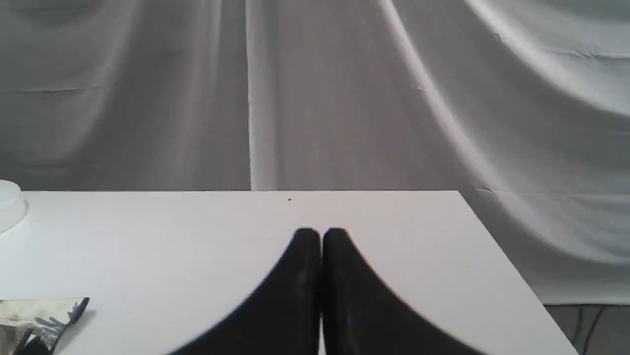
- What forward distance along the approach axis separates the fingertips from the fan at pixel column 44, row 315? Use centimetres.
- 25.0 cm
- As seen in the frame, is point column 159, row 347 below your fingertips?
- yes
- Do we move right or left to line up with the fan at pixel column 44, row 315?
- left
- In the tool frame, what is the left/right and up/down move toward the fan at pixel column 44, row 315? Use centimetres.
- left 26.1 cm / down 22.0 cm
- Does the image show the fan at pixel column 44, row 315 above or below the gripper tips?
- below
